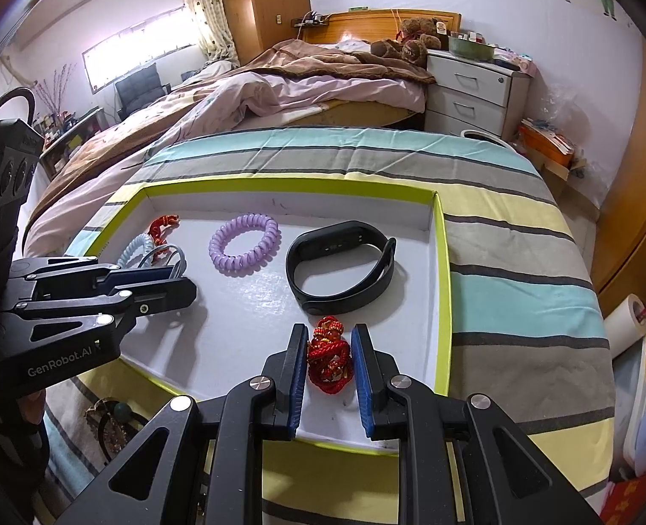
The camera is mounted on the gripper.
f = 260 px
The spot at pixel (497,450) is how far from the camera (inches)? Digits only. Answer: 1.6
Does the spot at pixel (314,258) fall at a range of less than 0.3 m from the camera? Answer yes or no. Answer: yes
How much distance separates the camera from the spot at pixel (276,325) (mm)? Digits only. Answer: 142
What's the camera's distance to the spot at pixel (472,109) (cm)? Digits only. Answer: 83.1
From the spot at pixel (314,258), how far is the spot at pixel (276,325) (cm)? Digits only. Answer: 5.0
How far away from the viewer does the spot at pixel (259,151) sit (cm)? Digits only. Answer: 28.9
